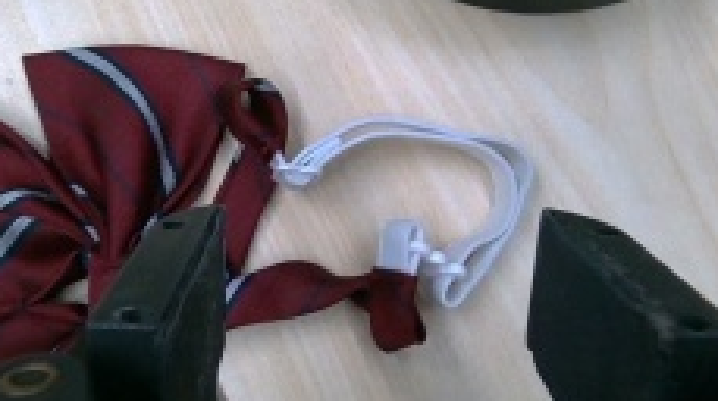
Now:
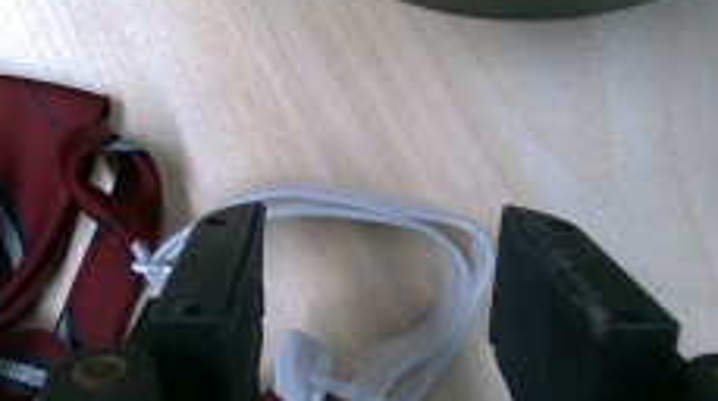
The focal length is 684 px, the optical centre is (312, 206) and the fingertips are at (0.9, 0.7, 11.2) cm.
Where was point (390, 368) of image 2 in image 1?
[465, 244]
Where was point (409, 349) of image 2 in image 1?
[477, 232]
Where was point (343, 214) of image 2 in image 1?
[418, 135]
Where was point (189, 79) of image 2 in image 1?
[302, 55]
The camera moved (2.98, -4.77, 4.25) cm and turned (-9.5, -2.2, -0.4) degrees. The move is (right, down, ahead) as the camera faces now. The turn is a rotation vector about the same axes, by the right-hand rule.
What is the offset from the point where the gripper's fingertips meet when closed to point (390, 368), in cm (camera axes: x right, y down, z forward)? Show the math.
In image 1: (465, 244)
Lens distortion: small
With the camera's turn undone = (465, 244) rotated by (9.5, 2.2, 0.4) degrees = (494, 131)
Parallax in y = 131 - 368 = -237 px
Pixels from centre = 131 - 206 = -75 px
Depth = (focal length * move down - pixels from centre * move ahead) / parallax = (684 * (-4.77) - (-75) * 4.25) / (-237) = (-3262.68 - (-318.75)) / (-237) = -2943.93 / (-237) = 12.4 cm
Right of the camera = (x - centre x) * depth / focal length = (390 - 312) * 12.4 / 684 = 1.4 cm
Down from the camera = (y - centre y) * depth / focal length = (368 - 206) * 12.4 / 684 = 2.9 cm
From the fingertips = (right, down, depth) - fingertips = (1.4, 2.9, 12.4) - (0.9, 0.7, 11.2) = (0.5, 2.2, 1.2) cm
If I closed now, would that point be between the fingertips? no
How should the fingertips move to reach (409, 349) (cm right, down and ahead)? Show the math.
In image 1: (477, 232)
Lens distortion: small
With the camera's turn undone = (477, 232) rotated by (9.5, 2.2, 0.4) degrees = (507, 119)
Parallax in y = 119 - 349 = -230 px
Pixels from centre = 119 - 206 = -87 px
Depth = (focal length * move down - pixels from centre * move ahead) / parallax = (684 * (-4.77) - (-87) * 4.25) / (-230) = (-3262.68 - (-369.75)) / (-230) = -2892.93 / (-230) = 12.6 cm
Right of the camera = (x - centre x) * depth / focal length = (409 - 312) * 12.6 / 684 = 1.8 cm
Down from the camera = (y - centre y) * depth / focal length = (349 - 206) * 12.6 / 684 = 2.6 cm
From the fingertips = (right, down, depth) - fingertips = (1.8, 2.6, 12.6) - (0.9, 0.7, 11.2) = (0.9, 1.9, 1.4) cm
If I closed now, would that point be between the fingertips? no
